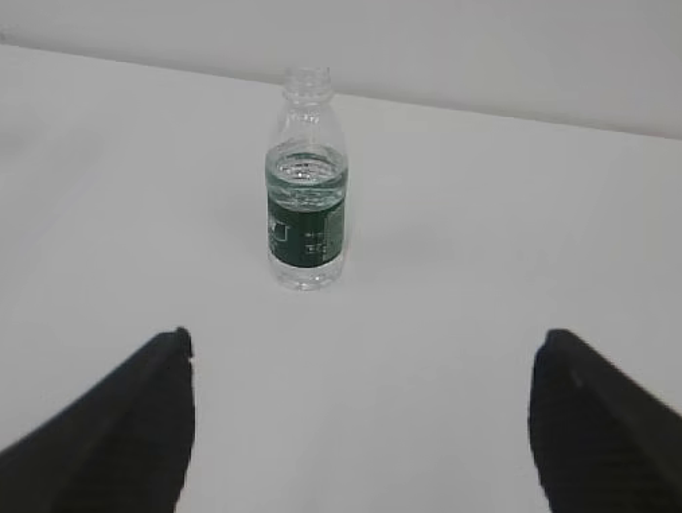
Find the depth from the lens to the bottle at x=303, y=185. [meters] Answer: 0.454m
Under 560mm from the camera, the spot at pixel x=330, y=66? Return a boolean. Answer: False
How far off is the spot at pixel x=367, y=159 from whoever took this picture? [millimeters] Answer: 656mm
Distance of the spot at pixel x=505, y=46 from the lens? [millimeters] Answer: 694mm
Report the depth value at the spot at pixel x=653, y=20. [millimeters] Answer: 643mm
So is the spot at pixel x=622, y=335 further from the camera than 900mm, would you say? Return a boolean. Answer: False
